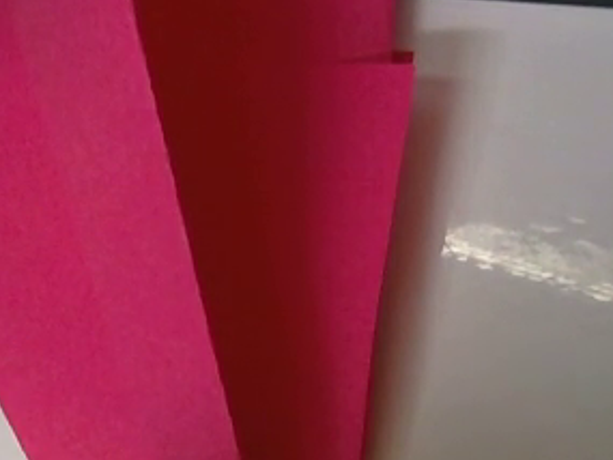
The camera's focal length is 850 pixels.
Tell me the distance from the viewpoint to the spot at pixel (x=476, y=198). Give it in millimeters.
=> 78 mm
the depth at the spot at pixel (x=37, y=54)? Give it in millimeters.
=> 89 mm
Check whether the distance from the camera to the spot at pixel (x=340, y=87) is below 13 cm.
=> Yes
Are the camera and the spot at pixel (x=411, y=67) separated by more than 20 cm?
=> No
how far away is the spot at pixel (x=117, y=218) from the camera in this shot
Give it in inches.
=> 3.3 in
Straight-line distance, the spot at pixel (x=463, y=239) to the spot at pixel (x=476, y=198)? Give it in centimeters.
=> 0.4 cm
